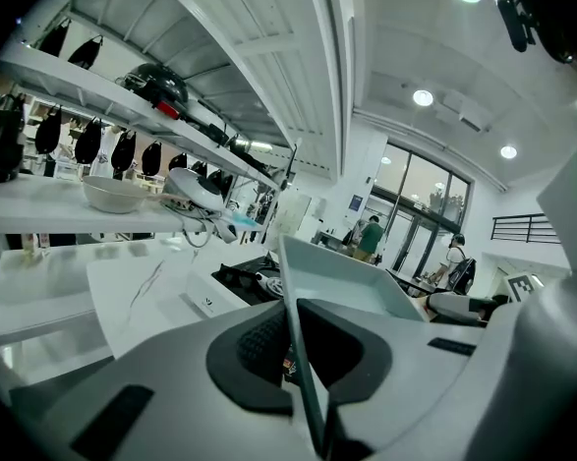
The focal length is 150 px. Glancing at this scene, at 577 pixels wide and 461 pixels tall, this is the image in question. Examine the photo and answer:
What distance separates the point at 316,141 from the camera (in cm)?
269.9

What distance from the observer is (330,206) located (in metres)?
4.13

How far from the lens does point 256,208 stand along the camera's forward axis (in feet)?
4.19

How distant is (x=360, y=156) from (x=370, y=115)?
4.243 feet

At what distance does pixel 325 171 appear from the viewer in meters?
4.11

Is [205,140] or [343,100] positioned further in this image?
[343,100]

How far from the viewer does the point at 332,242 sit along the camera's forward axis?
4.00m

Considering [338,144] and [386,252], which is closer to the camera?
[338,144]

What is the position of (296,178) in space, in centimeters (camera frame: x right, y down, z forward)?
(23.6, -157.5, 433.1)

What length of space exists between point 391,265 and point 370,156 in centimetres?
334.9

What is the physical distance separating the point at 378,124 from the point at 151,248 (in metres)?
5.58

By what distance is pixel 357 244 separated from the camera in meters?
3.96

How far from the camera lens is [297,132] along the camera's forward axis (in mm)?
2676

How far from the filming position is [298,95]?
1669 mm

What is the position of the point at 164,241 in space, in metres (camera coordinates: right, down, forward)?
(-1.100, 0.097, 1.098)

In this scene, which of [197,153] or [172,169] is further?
[197,153]

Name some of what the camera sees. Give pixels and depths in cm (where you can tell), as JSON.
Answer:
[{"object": "thin wall", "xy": [302, 373]}, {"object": "stove", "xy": [254, 275], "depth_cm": 27.1}]

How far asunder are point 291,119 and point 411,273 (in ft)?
17.32
